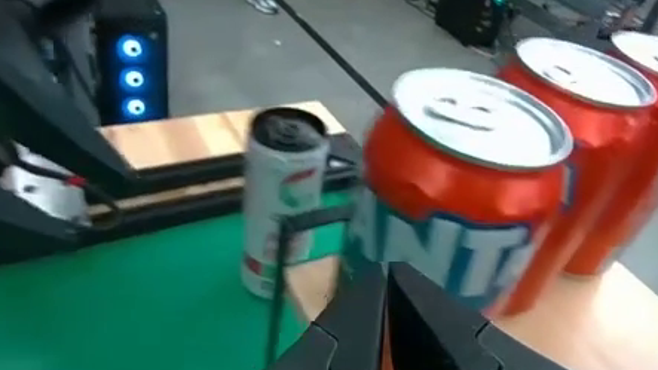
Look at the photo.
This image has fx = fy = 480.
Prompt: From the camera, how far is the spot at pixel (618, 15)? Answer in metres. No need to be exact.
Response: 2.85

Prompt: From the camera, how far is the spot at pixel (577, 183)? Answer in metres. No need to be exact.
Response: 0.18

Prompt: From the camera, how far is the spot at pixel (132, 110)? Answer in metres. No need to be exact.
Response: 1.83

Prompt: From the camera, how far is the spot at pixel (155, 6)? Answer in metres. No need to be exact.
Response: 1.71

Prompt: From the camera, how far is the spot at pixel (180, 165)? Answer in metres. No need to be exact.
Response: 0.50

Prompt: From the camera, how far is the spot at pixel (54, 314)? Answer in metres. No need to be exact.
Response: 0.37

